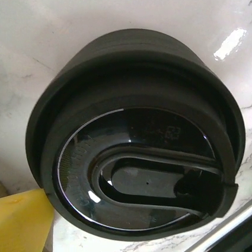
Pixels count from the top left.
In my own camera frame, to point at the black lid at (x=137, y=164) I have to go up.
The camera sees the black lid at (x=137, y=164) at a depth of 3 inches.
